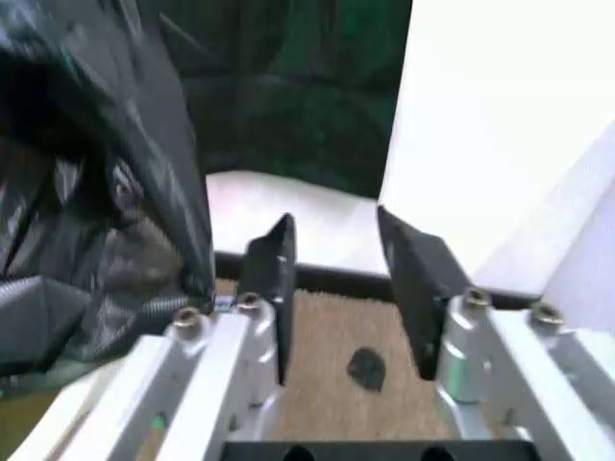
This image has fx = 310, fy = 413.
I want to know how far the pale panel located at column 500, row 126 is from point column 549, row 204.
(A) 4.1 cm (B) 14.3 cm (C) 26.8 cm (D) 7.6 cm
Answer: B
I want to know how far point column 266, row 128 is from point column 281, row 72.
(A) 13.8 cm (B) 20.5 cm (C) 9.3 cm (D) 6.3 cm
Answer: D
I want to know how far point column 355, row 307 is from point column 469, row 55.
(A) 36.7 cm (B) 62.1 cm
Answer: A
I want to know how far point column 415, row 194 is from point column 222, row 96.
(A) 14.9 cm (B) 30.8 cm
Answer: B
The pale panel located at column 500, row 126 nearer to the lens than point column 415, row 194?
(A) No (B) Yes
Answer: B
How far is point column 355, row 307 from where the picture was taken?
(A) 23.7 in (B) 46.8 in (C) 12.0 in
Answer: A
